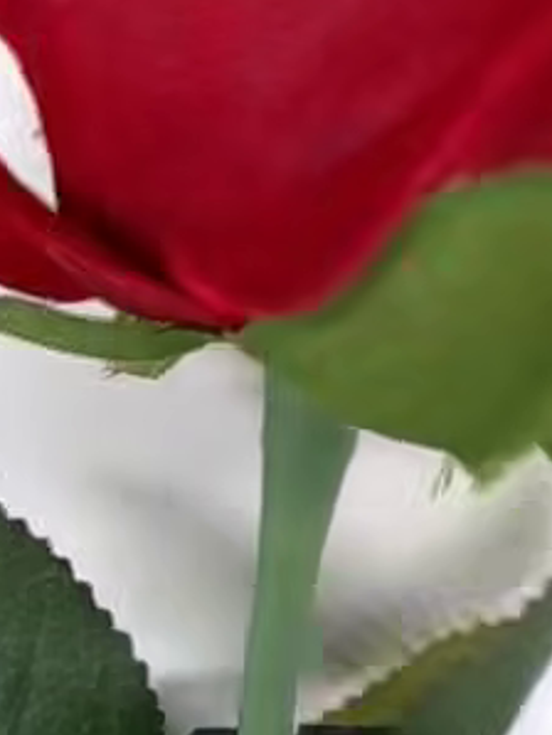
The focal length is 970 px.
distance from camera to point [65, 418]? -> roughly 13.4 centimetres
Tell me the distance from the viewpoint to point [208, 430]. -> roughly 12.8 centimetres
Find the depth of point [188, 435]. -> roughly 13.1 centimetres
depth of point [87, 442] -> roughly 13.8 centimetres
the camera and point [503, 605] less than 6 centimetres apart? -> no
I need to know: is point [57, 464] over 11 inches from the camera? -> no
